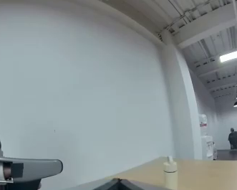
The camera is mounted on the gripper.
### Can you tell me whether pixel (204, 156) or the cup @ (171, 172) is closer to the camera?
cup @ (171, 172)

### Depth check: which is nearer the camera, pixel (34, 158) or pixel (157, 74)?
pixel (34, 158)

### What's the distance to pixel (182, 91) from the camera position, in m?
1.50

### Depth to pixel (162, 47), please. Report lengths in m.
1.91

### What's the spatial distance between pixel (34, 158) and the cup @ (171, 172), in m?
0.72

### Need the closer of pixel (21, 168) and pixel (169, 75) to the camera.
pixel (21, 168)

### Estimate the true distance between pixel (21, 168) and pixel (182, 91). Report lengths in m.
1.79

